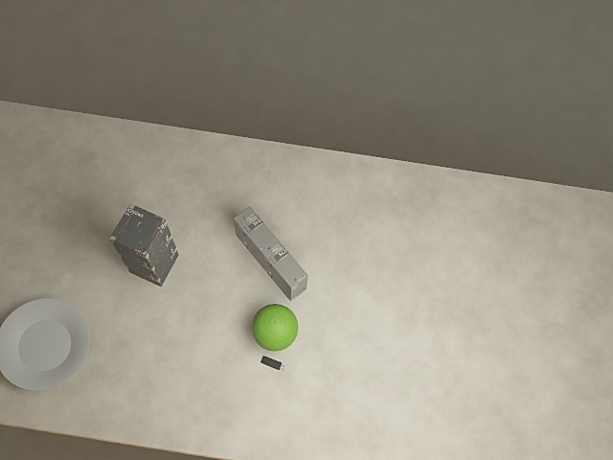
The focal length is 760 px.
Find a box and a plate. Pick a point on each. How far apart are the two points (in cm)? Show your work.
Box: pixel (145, 244), depth ≈ 122.2 cm
Plate: pixel (43, 344), depth ≈ 133.9 cm
Offset in the image plane ≈ 27.1 cm
Depth offset = 133.9 - 122.2 = 11.7 cm
Straight-line distance = sqrt(offset in the image plane^2 + depth offset^2) = sqrt(27.1^2 + 11.7^2) = 29.5 cm
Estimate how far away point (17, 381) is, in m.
1.301
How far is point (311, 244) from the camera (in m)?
1.427
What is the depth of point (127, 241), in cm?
122.3
